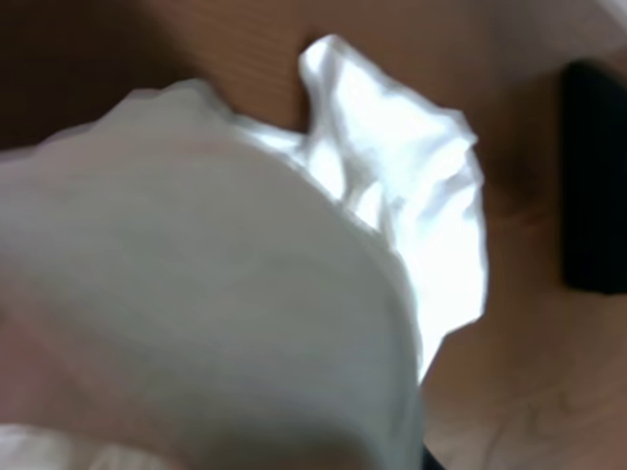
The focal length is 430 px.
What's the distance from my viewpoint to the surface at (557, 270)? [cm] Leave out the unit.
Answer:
48.1
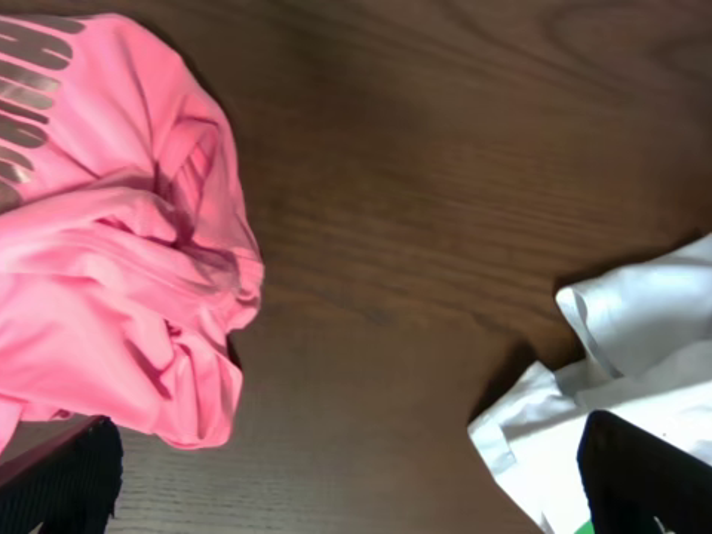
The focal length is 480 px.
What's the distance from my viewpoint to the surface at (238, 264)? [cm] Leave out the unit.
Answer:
28.3
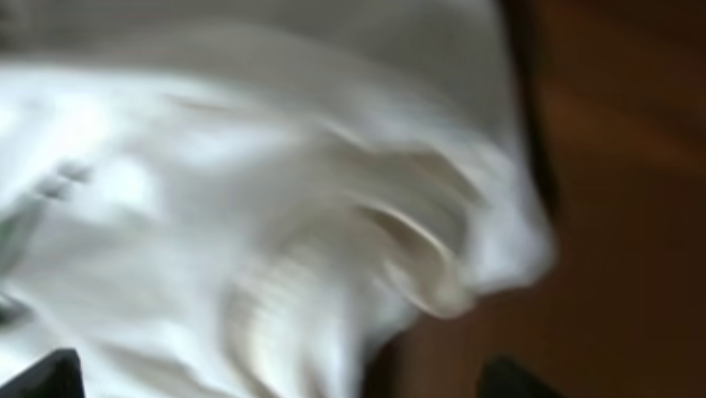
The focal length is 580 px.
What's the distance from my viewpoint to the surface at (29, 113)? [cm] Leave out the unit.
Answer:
17.0
